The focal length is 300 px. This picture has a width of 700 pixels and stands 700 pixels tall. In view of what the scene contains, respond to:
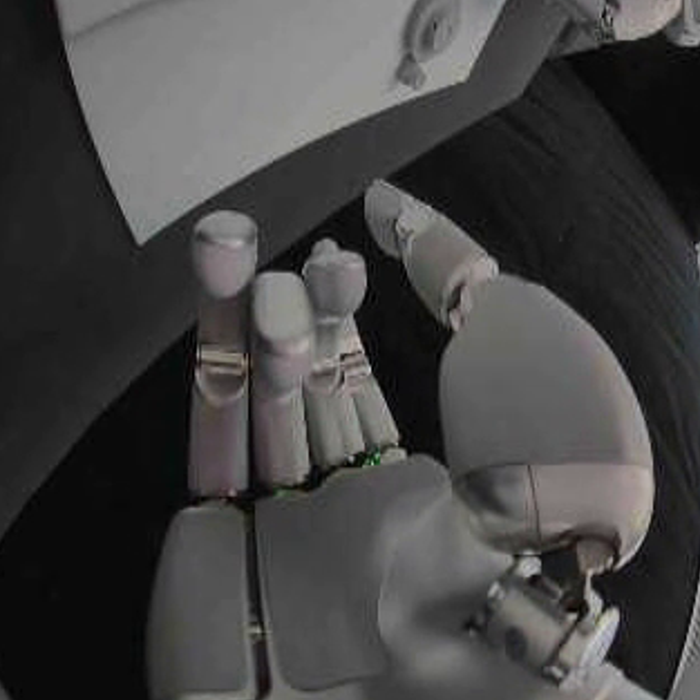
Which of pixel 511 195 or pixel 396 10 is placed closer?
pixel 396 10

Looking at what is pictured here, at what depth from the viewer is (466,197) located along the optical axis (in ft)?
3.90

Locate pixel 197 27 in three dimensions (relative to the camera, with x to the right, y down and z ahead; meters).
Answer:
(-0.072, -0.103, 0.091)

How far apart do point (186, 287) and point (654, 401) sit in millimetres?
1651

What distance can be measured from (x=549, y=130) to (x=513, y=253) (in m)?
0.73

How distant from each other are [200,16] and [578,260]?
1.48 meters

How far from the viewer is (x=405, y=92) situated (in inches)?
9.29

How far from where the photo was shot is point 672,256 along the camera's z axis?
97.7cm

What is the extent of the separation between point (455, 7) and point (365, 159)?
157mm

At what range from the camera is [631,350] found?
97.1 cm

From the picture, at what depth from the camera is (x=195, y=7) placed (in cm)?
8.3

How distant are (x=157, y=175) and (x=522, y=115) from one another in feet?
5.80

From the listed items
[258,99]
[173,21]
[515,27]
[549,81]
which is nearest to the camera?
[173,21]

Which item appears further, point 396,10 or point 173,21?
point 396,10

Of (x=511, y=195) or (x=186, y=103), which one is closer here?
(x=186, y=103)

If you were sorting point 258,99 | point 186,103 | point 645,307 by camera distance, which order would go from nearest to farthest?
point 186,103
point 258,99
point 645,307

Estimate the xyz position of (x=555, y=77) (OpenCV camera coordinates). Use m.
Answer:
(1.257, -1.355, 1.252)

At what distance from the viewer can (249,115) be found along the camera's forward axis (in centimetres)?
14.9

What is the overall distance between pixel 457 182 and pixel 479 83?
3.149 feet

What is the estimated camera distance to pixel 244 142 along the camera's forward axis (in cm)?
16.2

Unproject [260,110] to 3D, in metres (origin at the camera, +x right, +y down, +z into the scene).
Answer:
(-0.058, -0.109, 0.152)

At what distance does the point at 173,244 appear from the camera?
0.626 ft

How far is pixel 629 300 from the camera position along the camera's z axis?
1.00m
